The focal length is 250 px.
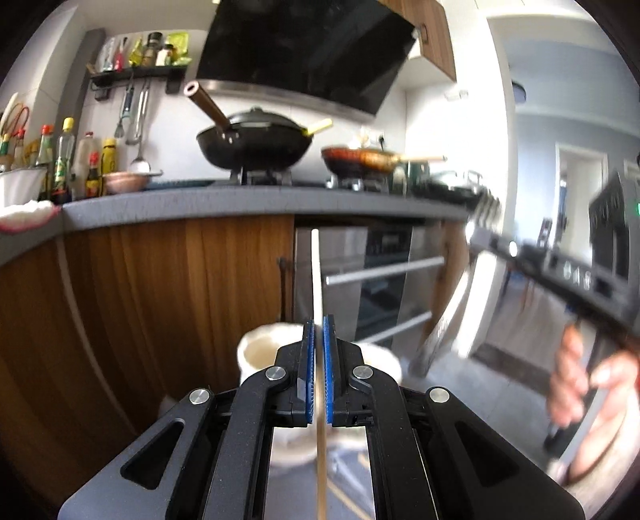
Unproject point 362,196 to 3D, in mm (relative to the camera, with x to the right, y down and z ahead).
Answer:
(95, -152, 534)

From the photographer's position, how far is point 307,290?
557 mm

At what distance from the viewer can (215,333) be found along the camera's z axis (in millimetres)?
462

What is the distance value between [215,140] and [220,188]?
269 millimetres

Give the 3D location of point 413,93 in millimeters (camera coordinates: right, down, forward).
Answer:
(594, -1082, 1208)

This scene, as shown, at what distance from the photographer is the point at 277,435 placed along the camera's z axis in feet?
0.620

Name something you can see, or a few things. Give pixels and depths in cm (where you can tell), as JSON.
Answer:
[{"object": "pale wooden chopstick", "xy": [315, 275]}, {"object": "cream ceramic holder", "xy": [259, 352], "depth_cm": 22.2}, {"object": "fork", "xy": [485, 207], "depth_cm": 83.6}]

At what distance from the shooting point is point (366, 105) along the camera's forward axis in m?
1.035

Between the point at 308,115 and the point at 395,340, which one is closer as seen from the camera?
the point at 395,340

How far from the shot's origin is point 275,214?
1.530 feet

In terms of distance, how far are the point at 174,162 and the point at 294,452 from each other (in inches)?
38.32

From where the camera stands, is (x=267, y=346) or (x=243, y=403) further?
(x=267, y=346)

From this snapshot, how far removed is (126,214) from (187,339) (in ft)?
0.893

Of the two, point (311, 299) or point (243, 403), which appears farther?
point (311, 299)

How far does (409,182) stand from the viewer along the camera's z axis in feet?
3.859

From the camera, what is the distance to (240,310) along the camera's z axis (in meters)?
0.480

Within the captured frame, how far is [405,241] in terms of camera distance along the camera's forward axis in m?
0.703

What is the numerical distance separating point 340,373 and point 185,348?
47.1cm
